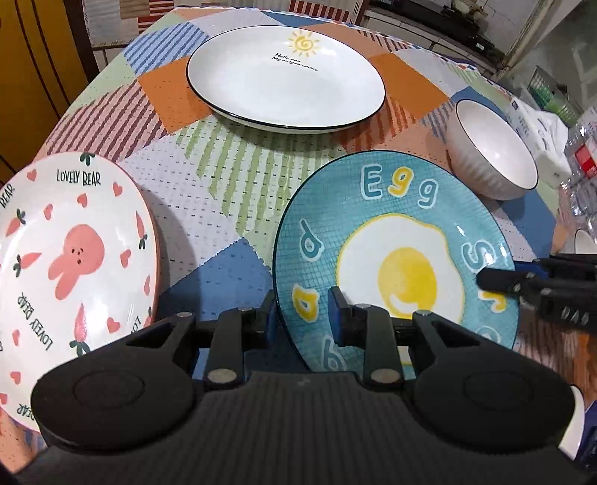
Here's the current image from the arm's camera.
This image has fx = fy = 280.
distance from camera to the blue plate seen at x=392, y=231 (millimetres): 205
real distance the patchwork tablecloth seen at x=224, y=209 to the white sun plate seen at x=286, y=78 (millimetres): 173
the white sun plate seen at x=286, y=78/the pink bear plate seen at x=75, y=254 closer to camera: pink bear plate
closer to viewer the patchwork tablecloth seen at x=224, y=209 vs point x=508, y=233: patchwork tablecloth seen at x=224, y=209
depth to point x=473, y=312 (millimetres): 184
distance camera to point x=460, y=18 (millimetres): 914
point x=333, y=346 camera depth (millimetres): 150
